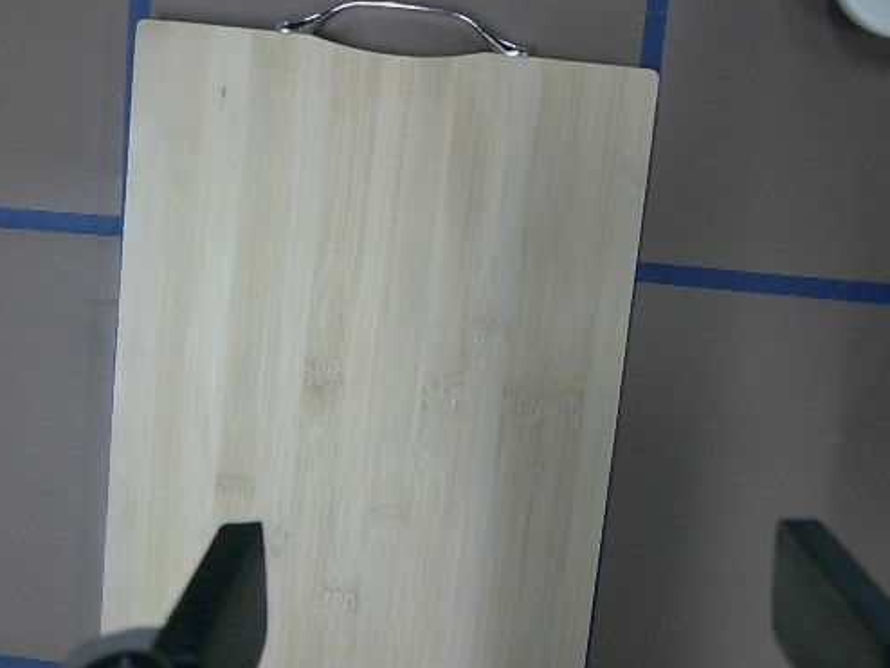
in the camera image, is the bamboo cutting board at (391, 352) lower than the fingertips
No.
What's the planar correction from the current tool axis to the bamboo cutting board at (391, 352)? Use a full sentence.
The sideways and vertical offset from the gripper's axis to the bamboo cutting board at (391, 352) is 1.6 inches left and 0.8 inches down.
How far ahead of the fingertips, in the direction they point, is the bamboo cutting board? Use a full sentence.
The approach-axis offset between the TCP and the bamboo cutting board is 9.4 inches.
